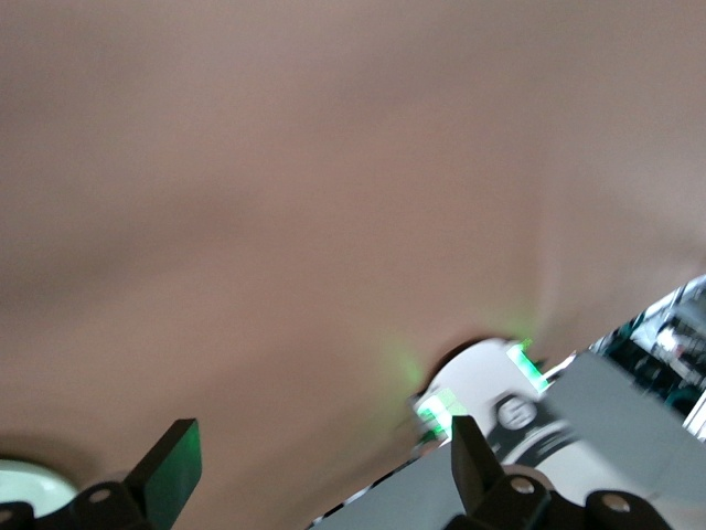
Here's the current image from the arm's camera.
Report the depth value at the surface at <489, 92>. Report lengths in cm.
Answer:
39.2 centimeters
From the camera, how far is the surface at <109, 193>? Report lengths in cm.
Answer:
30.0 centimeters
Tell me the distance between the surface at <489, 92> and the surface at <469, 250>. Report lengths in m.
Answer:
0.182 meters
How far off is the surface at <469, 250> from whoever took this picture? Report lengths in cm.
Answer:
50.7 centimeters
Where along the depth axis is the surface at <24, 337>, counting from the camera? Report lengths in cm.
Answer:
33.0 centimeters
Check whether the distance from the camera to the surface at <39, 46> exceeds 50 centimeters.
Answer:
no
